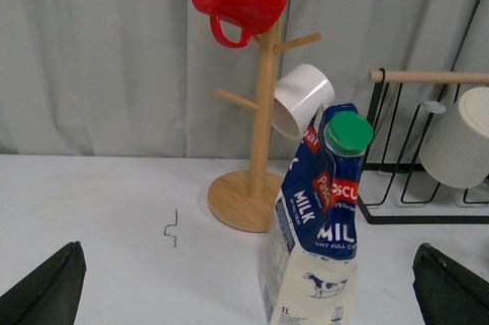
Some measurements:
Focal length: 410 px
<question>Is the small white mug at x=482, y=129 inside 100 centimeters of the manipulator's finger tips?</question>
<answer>Yes.</answer>
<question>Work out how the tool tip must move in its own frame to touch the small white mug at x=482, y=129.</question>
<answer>Right by 27.6 centimeters, down by 10.7 centimeters and forward by 29.4 centimeters.</answer>
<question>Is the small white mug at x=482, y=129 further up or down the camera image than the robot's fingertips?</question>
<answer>Up.</answer>
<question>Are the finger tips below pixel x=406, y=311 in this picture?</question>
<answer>No.</answer>
